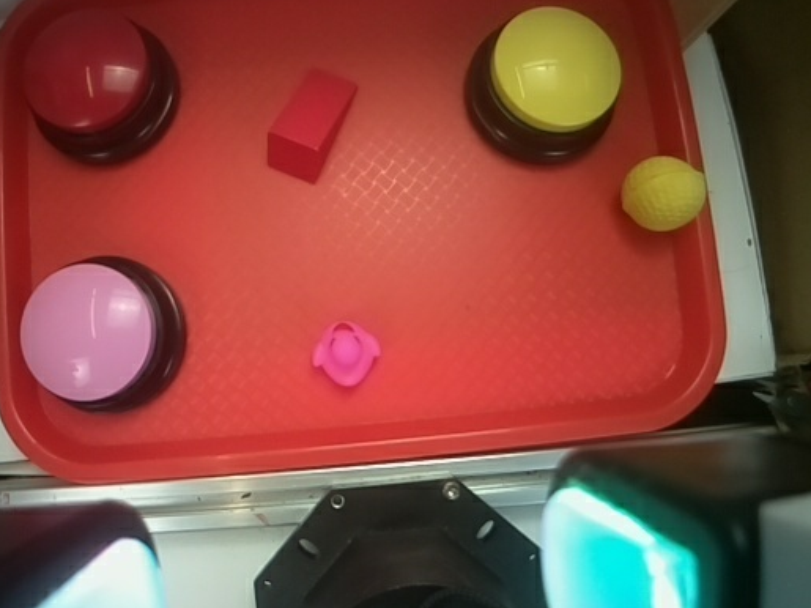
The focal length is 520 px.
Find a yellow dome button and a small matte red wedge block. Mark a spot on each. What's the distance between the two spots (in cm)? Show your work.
Yellow dome button: at (551, 74), depth ≈ 26.0 cm
Small matte red wedge block: at (309, 122), depth ≈ 27.0 cm
Offset in the image plane ≈ 12.7 cm
Depth offset = 27.0 - 26.0 = 1.0 cm
Total distance = sqrt(offset in the image plane^2 + depth offset^2) = sqrt(12.7^2 + 1.0^2) = 12.7 cm
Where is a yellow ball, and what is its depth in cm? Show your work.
Position in the image: (663, 194)
Edge pixels: (622, 194), (706, 194)
Apparent span = 706 - 622 = 84 px
Physical span ≈ 4.1 cm
Distance from the camera = focal length * physical span / apparent span = 520 * 4.1 / 84 = 25.4 cm
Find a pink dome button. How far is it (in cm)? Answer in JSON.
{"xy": [93, 333], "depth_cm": 25.4}
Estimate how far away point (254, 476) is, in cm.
27.9
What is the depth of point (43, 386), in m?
0.281
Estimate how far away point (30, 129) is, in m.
0.288
